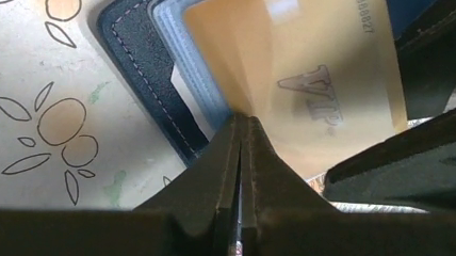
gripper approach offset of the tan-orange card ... 0.7 centimeters
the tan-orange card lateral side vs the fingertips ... right
